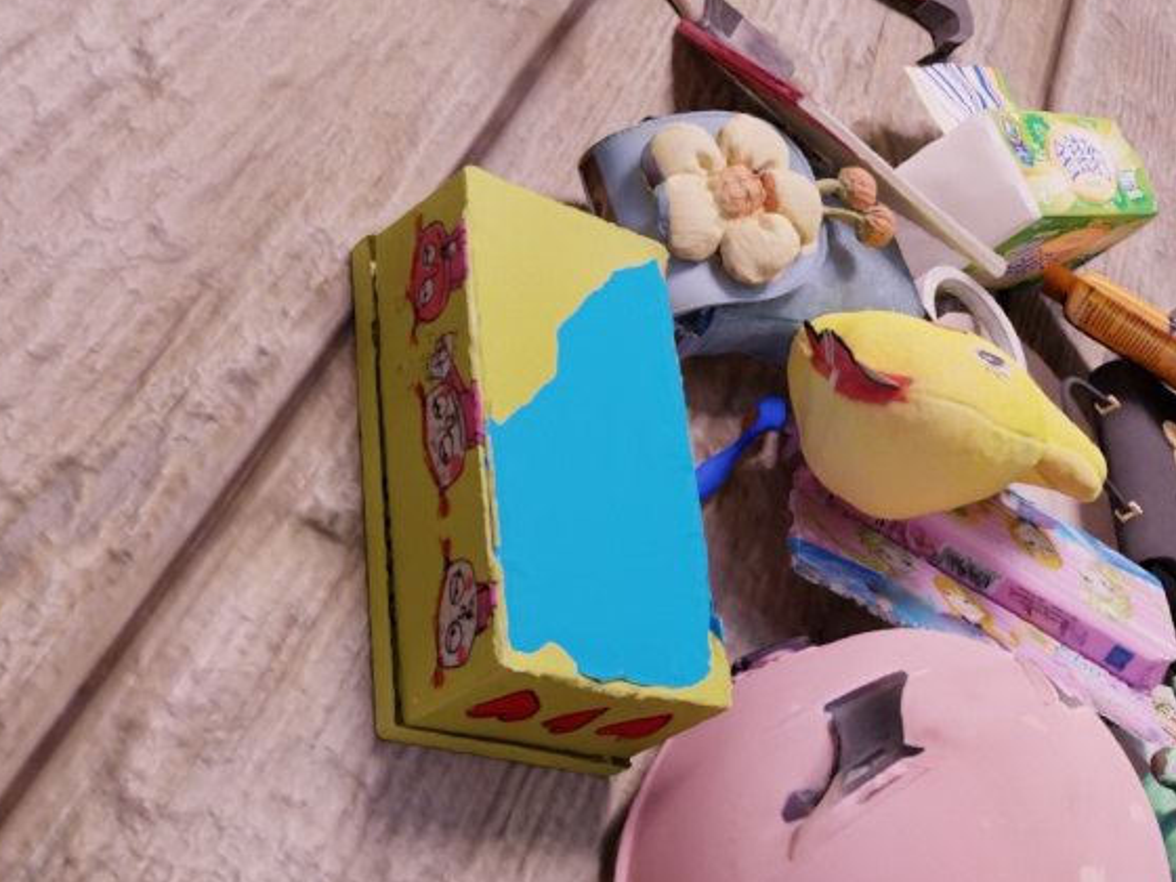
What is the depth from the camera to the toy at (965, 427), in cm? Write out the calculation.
Edge pixels: (799, 447), (1098, 447)
True size parallel to the image plane: about 14.3 cm
Size in pixels = 1098 - 799 = 299 px
Focal length: about 1930 px
Distance from the camera = focal length * true size / size in pixels = 1930 * 14.3 / 299 = 92.3 cm
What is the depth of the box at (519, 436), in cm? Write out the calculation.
Edge pixels: (512, 182), (546, 766)
True size parallel to the image plane: about 23.4 cm
Size in pixels = sqrt((546 - 512)^2 + (766 - 182)^2) = 585 px
Distance from the camera = focal length * true size / size in pixels = 1930 * 23.4 / 585 = 77.2 cm
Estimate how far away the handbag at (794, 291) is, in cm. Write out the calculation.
Edge pixels: (640, 121), (780, 361)
True size parallel to the image plane: about 13.8 cm
Size in pixels = sqrt((780 - 640)^2 + (361 - 121)^2) = 278 px
Distance from the camera = focal length * true size / size in pixels = 1930 * 13.8 / 278 = 95.8 cm
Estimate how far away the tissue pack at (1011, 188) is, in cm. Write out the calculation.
Edge pixels: (898, 172), (1147, 172)
True size parallel to the image plane: about 15.9 cm
Size in pixels = 1147 - 898 = 249 px
Distance from the camera = focal length * true size / size in pixels = 1930 * 15.9 / 249 = 123.2 cm
